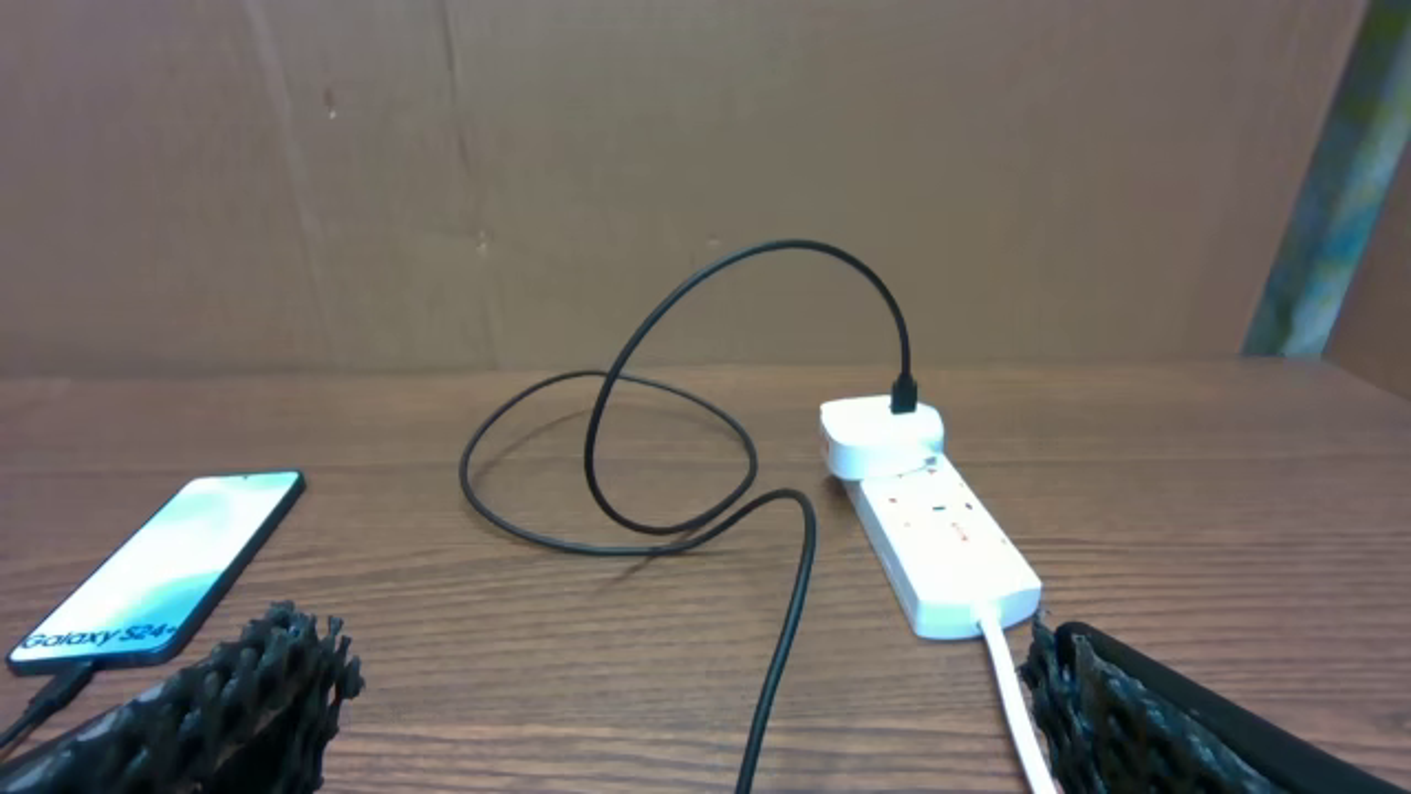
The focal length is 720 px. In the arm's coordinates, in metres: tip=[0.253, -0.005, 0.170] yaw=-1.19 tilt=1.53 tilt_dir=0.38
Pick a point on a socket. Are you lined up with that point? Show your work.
Socket: at (944, 537)
Spot straight below the gripper: below the image
Error right in the image ~ 0.121 m
Error up in the image ~ 0.227 m
Image right, in the arm's axes = (cos(yaw), sin(yaw)) = (cos(-1.19), sin(-1.19)) = (0.372, -0.928)
Image up, in the arm's axes = (-sin(yaw), cos(yaw)) = (0.928, 0.372)
Move = error right * image right + error up * image up = 0.121 * (0.372, -0.928) + 0.227 * (0.928, 0.372) = (0.256, -0.028) m
Goal = tip + move = (0.253, -0.005) + (0.256, -0.028) = (0.509, -0.033) m
Distance to move = sqrt(0.256**2 + (-0.028)**2) = 0.258 m
Lined up (within 0.02 m)? 0.258 >= 0.02, so no
